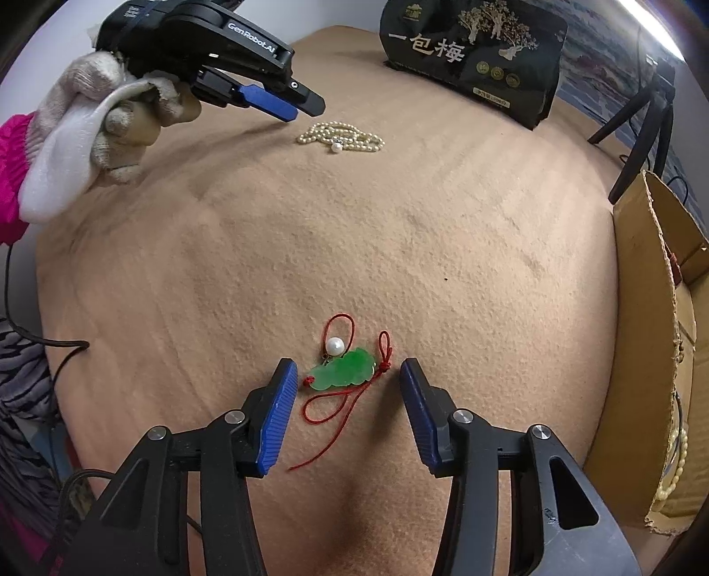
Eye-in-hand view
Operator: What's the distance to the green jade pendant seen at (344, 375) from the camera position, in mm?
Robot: The depth is 123 mm.
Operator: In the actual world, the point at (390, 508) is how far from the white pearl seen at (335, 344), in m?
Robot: I get 0.086 m.
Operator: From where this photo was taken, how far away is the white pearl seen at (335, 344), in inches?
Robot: It's roughly 5.0 in from the lens.
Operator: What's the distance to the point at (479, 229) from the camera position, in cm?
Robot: Close to 15.4 cm.
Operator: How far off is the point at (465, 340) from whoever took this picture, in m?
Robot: That's 0.127 m.
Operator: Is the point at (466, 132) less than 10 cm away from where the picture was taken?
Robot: no
